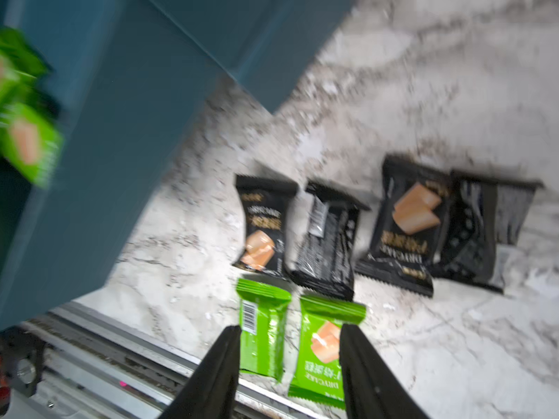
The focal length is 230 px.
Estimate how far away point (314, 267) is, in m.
0.187
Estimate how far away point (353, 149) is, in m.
0.189
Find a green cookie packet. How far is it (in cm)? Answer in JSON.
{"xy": [32, 140], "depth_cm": 15.8}
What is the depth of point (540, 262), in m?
0.160
